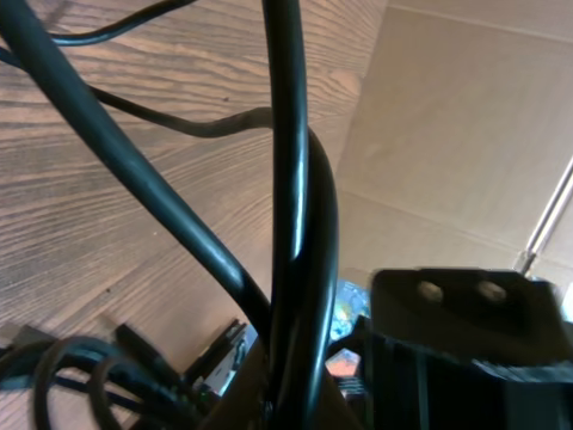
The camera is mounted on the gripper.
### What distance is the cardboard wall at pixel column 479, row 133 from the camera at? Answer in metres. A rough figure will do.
Roughly 0.76 m.

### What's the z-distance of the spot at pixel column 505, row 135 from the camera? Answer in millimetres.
Roughly 743 mm.

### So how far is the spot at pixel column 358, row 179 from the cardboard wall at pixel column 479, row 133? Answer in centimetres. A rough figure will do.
Roughly 26 cm.

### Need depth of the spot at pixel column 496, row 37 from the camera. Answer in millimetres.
Roughly 704 mm.

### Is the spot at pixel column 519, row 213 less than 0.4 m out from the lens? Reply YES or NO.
NO.

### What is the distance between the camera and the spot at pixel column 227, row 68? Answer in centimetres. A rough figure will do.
Roughly 32 cm.

